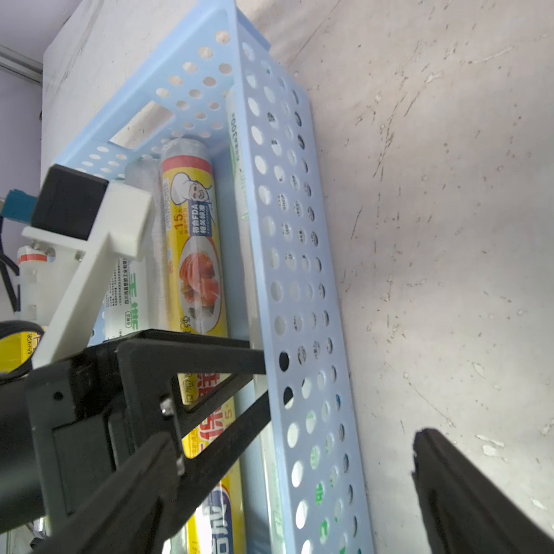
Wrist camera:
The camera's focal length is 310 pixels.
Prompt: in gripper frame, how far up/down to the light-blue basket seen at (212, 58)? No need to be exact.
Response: Move 4 in up.

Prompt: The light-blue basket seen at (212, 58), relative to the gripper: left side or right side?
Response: Left, I think.

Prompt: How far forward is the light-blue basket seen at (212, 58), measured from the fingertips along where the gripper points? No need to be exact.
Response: About 6 in.

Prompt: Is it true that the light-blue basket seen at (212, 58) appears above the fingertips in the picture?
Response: Yes.

